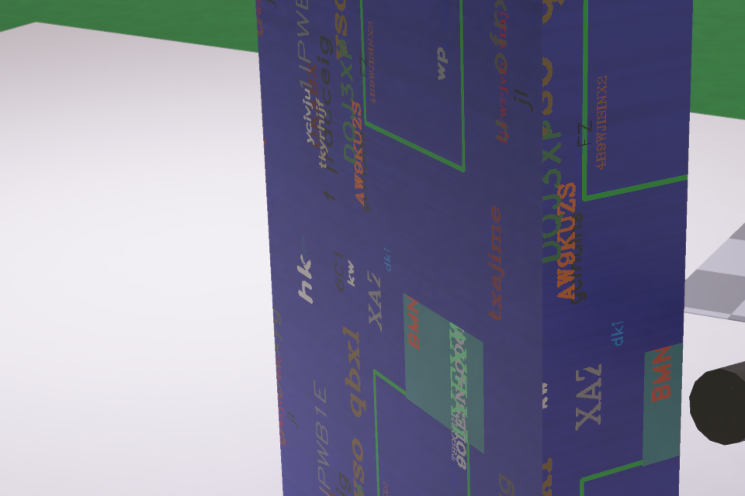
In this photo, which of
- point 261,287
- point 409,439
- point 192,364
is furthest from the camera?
point 261,287

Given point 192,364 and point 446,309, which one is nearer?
point 446,309

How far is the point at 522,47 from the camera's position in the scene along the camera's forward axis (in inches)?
19.97

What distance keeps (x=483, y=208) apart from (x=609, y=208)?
40 millimetres

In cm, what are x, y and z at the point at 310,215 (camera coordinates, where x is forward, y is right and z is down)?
(65.8, -2.3, -1.2)

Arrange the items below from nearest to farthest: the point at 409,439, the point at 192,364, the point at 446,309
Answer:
the point at 446,309 < the point at 409,439 < the point at 192,364

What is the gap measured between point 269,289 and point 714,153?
1.188ft

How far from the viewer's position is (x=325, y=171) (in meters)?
0.639

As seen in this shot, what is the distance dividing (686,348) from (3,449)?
334 mm

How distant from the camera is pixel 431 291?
58.5 centimetres

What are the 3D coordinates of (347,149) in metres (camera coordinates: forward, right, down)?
(0.620, -0.009, -0.034)

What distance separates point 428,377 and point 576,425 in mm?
70

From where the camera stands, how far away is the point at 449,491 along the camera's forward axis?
601 millimetres

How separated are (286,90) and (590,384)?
0.179 m

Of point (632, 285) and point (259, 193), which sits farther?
point (259, 193)

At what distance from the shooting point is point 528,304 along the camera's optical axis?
1.745 ft

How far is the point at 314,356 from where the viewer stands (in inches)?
26.74

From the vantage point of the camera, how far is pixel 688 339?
2.939 feet

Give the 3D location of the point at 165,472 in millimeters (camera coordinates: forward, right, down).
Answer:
(777, -90, 97)

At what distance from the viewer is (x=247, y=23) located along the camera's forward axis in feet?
17.449

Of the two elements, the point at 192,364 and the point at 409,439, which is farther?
the point at 192,364

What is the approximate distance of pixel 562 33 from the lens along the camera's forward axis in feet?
1.641

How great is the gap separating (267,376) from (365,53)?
308 mm
